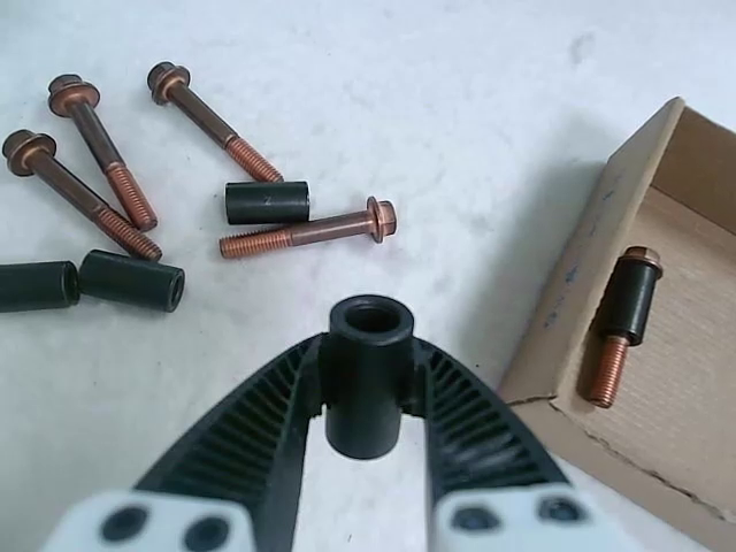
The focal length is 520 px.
| estimated depth of pixel (603,267) | 18.7 cm |
| estimated depth of pixel (406,136) | 24.5 cm |
| estimated depth of pixel (568,294) | 20.0 cm |
| estimated depth of pixel (397,481) | 19.3 cm |
| estimated depth of pixel (186,247) | 20.8 cm |
| estimated depth of pixel (577,99) | 27.2 cm |
